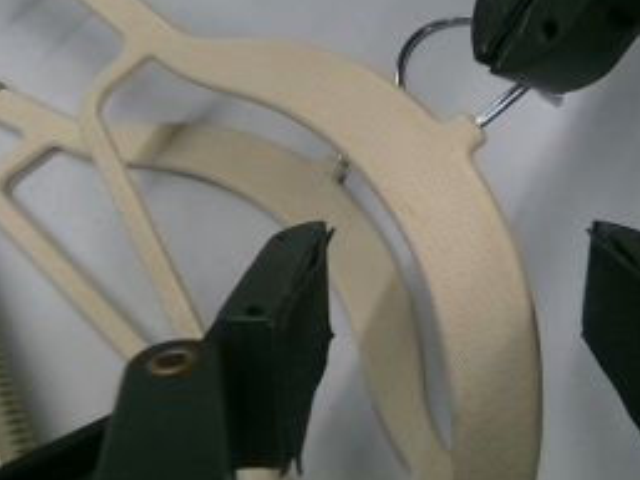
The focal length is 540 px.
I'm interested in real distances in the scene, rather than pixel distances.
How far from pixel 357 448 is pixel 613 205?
94 mm

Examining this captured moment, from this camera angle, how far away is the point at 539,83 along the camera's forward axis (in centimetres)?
8.8

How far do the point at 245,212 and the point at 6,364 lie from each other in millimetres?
71

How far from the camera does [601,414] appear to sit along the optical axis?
12.1cm

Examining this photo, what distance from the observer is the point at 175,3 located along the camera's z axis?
0.194 m

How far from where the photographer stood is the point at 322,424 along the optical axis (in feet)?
0.433

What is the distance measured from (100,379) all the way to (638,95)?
0.560ft

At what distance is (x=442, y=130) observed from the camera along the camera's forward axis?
9.4cm

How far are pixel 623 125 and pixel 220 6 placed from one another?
138 millimetres

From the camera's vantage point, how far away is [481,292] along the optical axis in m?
0.088

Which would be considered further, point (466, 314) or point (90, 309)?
point (90, 309)

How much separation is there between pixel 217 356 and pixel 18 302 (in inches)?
4.44

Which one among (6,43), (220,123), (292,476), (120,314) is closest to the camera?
(292,476)

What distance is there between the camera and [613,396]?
0.399ft

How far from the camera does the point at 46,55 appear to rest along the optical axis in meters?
0.192

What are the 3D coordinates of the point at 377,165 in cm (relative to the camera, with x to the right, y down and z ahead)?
(1.1, -1.4, 9.9)

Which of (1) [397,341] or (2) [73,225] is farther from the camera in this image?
(2) [73,225]

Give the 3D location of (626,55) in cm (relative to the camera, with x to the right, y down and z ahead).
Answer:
(9.6, -5.8, 15.7)

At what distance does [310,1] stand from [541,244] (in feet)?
0.374

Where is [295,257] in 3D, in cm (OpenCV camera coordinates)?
(-0.4, 0.3, 8.6)

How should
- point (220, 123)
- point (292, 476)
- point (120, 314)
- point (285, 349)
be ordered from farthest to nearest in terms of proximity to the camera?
point (220, 123), point (120, 314), point (292, 476), point (285, 349)

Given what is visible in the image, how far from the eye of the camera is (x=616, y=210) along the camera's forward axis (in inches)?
5.47

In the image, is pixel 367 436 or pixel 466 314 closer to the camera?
pixel 466 314
